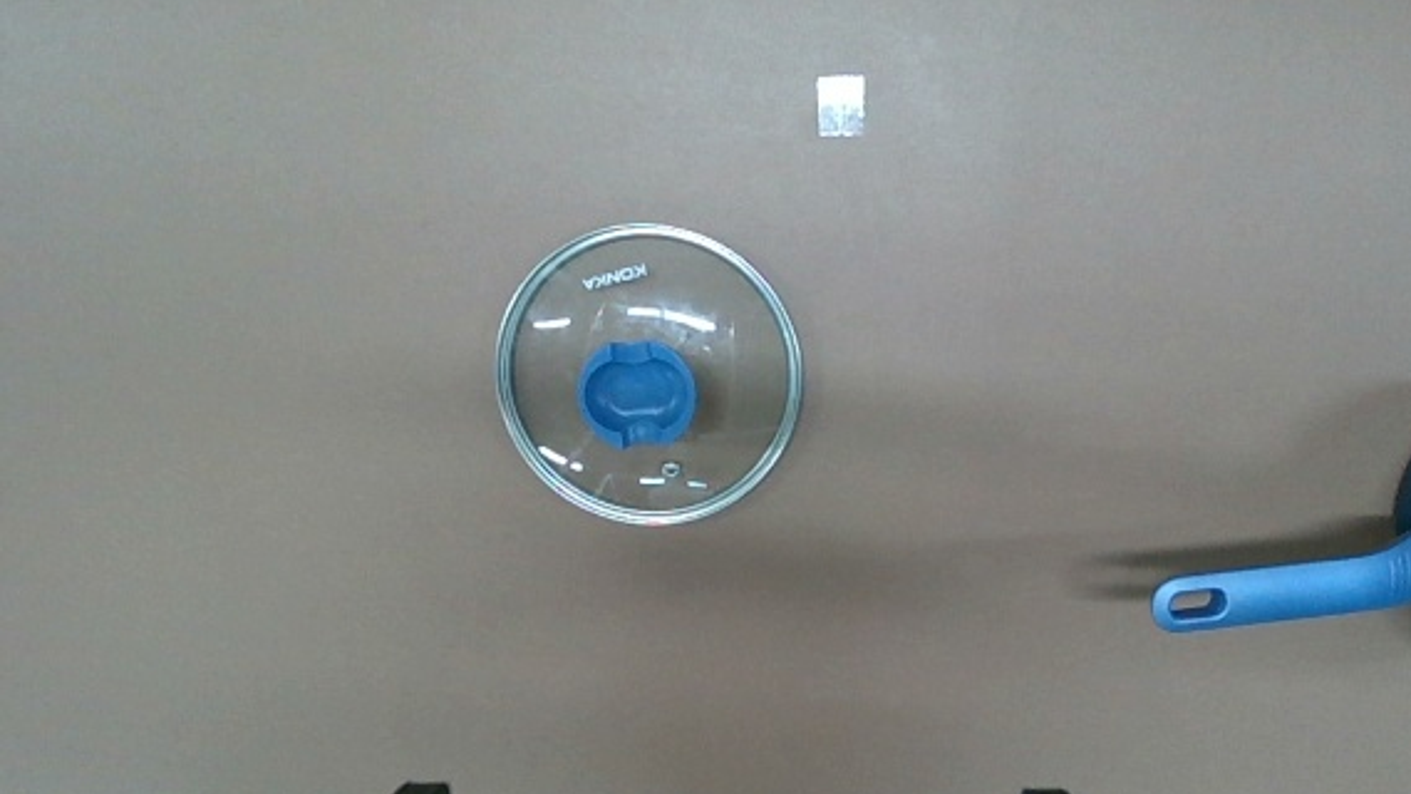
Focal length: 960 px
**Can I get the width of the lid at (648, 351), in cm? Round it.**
17 cm

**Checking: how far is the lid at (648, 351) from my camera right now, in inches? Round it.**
19 in

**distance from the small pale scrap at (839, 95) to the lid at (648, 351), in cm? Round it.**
17 cm

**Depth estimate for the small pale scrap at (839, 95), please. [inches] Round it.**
20 in

